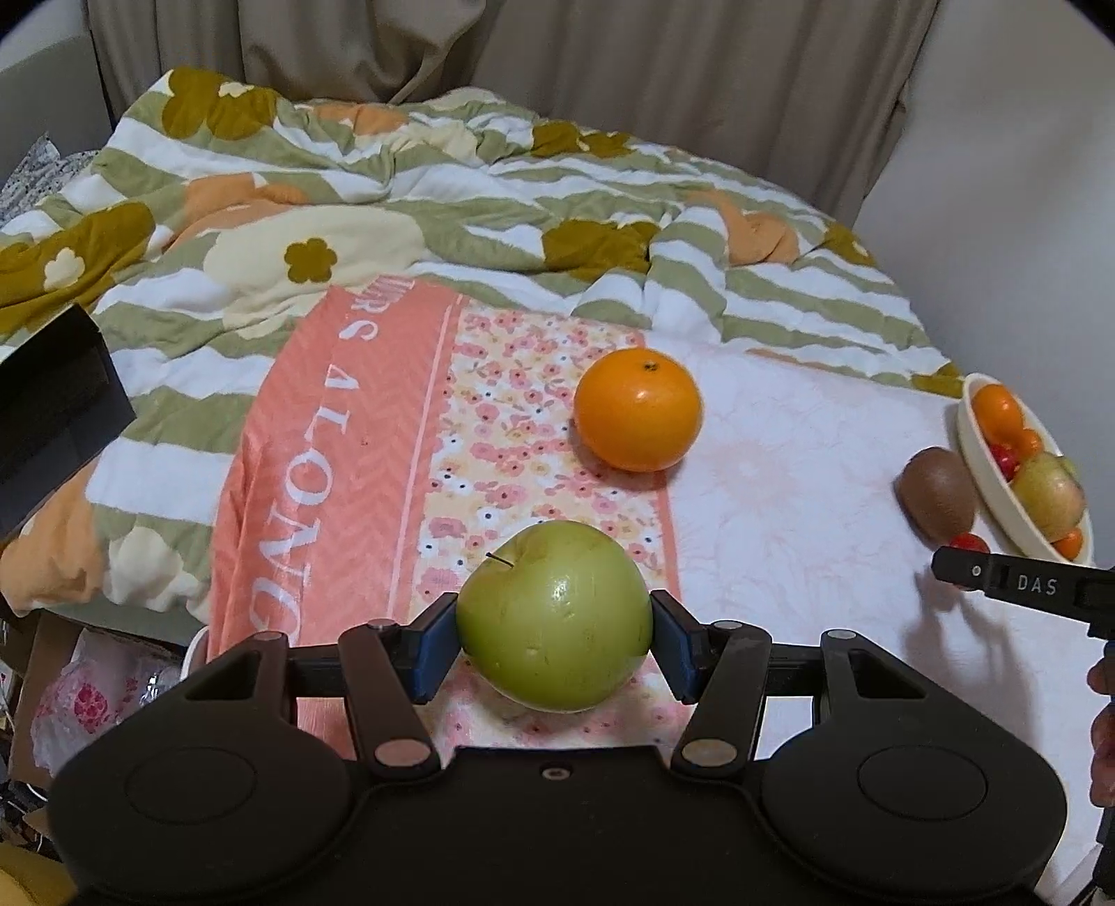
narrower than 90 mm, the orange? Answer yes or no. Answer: Yes
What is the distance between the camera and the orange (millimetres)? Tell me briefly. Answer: Around 213 mm.
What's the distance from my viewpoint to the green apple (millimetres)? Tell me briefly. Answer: Roughly 121 mm.
